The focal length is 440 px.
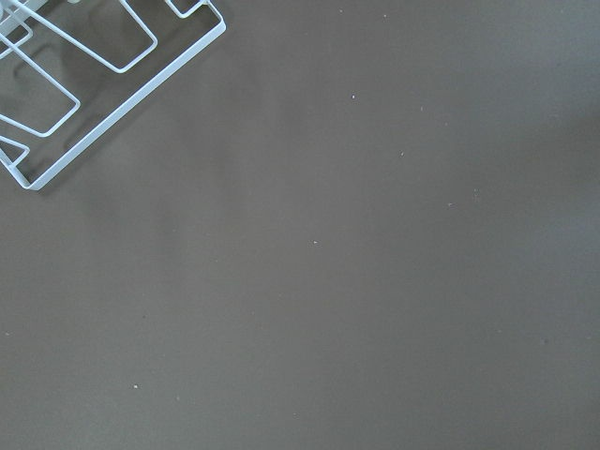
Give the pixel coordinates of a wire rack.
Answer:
(83, 76)

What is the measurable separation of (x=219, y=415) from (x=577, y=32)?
457 millimetres

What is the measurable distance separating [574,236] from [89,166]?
42.7cm

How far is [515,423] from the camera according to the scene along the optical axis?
0.37 m

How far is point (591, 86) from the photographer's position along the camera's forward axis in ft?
1.24

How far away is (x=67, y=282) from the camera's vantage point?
0.38 meters

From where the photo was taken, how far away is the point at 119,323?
0.38 m

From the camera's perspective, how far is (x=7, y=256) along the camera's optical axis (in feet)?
1.26

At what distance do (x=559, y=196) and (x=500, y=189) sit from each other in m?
0.05

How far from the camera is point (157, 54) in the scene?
385mm

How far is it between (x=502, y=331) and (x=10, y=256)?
43.6 cm

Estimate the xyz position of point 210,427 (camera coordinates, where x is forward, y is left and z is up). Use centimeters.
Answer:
(37.8, 7.8, -17.4)

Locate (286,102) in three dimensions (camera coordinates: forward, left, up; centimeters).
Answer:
(38.3, 1.2, 11.0)

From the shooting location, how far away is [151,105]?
1.265 feet

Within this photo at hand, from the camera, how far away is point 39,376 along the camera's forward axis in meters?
0.38
